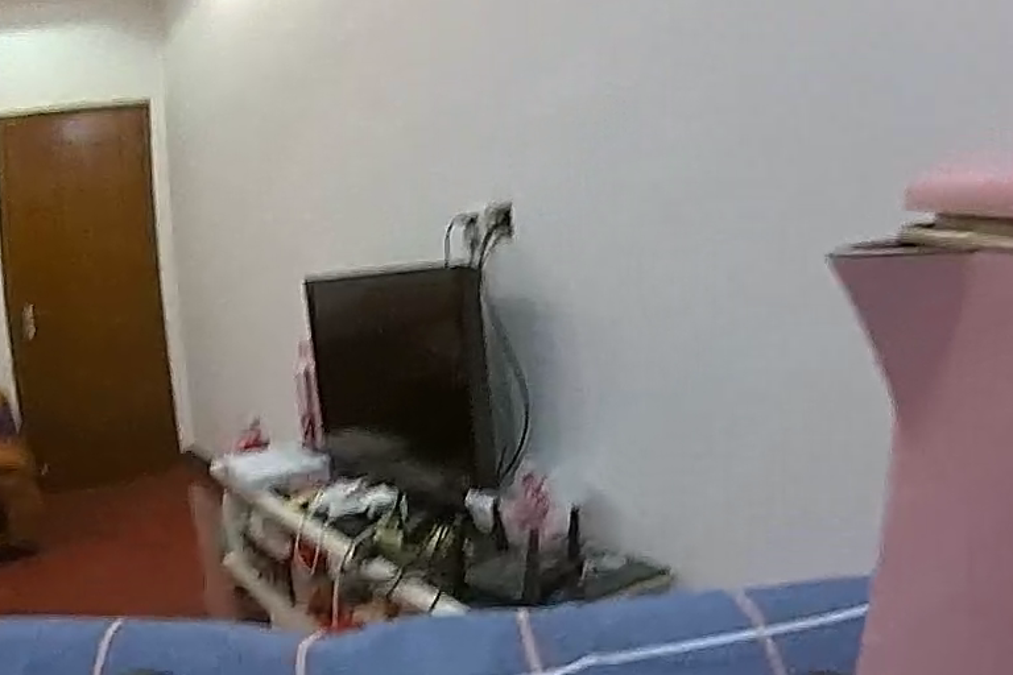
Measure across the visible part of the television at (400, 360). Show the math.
Physical size ≈ 48.2 cm
Edge pixels: (391, 270), (413, 485)
Size in pixels = sqrt((413 - 391)^2 + (485 - 270)^2) = 216 px
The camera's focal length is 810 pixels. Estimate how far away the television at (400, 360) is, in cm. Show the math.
Depth = focal length * physical size / size in pixels = 810 * 48.2 / 216 = 180.8 cm
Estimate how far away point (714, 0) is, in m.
1.091
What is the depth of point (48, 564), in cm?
296.4
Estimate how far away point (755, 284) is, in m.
1.159
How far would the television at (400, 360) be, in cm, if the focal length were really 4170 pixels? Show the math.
Depth = focal length * physical size / size in pixels = 4170 * 48.2 / 216 = 930.5 cm
